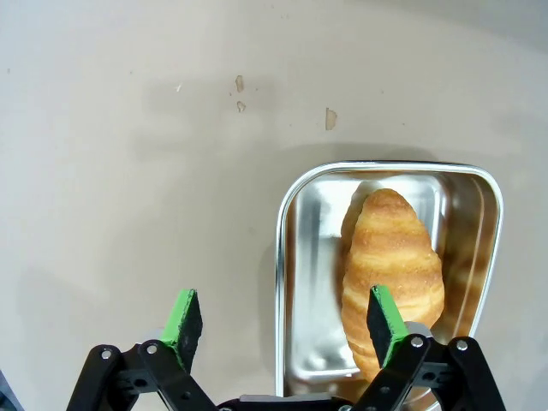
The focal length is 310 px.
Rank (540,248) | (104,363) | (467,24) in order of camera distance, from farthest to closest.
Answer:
(540,248) → (467,24) → (104,363)

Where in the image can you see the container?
(279, 257)

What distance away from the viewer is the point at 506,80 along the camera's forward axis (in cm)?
16.7

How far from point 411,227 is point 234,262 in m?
0.112

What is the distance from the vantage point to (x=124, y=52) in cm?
16.5

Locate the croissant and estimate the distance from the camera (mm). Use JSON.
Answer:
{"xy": [390, 257], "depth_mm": 159}

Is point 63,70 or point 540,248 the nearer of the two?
point 63,70

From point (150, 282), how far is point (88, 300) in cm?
6.3

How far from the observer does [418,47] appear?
0.164m

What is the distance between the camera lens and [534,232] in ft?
0.645

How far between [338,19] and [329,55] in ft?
0.083

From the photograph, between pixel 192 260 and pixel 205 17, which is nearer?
pixel 205 17

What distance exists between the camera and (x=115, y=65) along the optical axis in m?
0.167

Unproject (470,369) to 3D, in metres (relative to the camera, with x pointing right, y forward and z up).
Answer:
(0.061, 0.074, -0.049)

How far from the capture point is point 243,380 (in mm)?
226

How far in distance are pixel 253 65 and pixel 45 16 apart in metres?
0.171

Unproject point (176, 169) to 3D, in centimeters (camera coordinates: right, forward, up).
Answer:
(-6.0, 18.4, 2.5)

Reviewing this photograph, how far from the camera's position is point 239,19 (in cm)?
16.1

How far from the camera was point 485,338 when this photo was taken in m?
0.222
